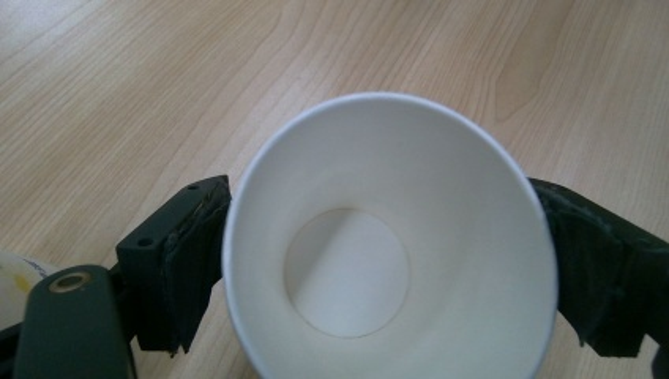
- Say the depth of the spot at pixel (x=559, y=360). Give it in m. Just the number.
= 0.146
- Can you tell how far the spot at pixel (x=26, y=256) is from the camera, in m? Just the number.
= 0.134
- So how far away from us is the spot at pixel (x=562, y=277) in this picture, in m? Just the number.
= 0.077
- Please tell me the depth of the spot at pixel (x=543, y=256) as seen from the camera. Give it in m. Just the number.
= 0.077
- Is distance camera to the spot at pixel (x=641, y=225) smaller than 0.4m?
= yes
- I'm wondering how far the spot at pixel (x=450, y=225) is from the spot at pixel (x=26, y=256). Give it in m. Just the number.
= 0.160
